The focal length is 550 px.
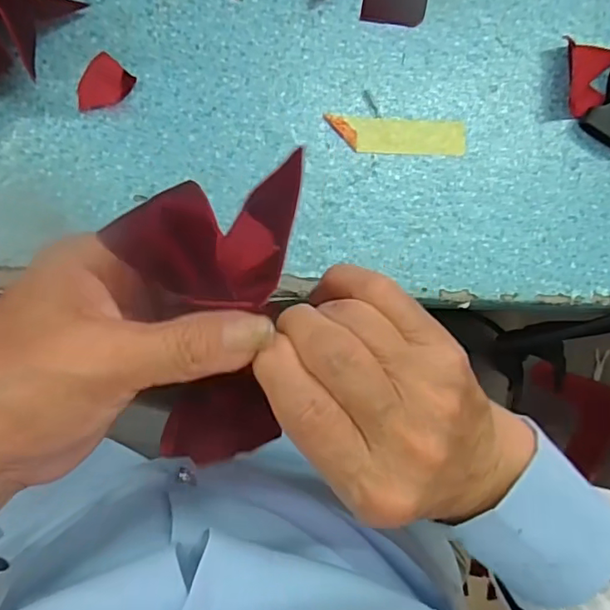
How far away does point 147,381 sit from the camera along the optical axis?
0.181m

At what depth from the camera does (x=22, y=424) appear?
0.166 metres

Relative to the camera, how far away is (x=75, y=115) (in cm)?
25.8

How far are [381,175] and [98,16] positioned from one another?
0.505 ft

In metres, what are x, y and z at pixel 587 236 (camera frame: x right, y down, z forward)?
(0.151, -0.037, 0.295)

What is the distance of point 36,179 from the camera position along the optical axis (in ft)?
0.838

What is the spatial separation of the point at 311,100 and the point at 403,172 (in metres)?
0.058

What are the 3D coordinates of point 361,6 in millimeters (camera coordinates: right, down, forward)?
(28, -151, 279)

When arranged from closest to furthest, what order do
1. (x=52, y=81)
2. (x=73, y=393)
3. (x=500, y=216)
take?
(x=73, y=393) < (x=52, y=81) < (x=500, y=216)

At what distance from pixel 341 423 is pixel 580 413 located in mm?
805

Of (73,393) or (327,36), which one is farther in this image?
(327,36)

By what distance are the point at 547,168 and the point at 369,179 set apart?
97mm

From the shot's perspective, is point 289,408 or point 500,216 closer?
point 289,408

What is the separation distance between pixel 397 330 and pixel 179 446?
0.100m

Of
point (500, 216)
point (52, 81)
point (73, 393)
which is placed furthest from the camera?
point (500, 216)

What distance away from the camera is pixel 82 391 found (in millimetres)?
168

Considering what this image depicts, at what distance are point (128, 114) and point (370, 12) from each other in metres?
0.132

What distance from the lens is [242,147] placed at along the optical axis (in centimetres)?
26.9

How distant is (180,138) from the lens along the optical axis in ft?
0.871

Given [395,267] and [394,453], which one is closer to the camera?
[394,453]

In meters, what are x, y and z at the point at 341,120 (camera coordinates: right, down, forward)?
(0.018, -0.092, 0.276)

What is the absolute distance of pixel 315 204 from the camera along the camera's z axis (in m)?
0.274

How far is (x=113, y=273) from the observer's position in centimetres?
19.7
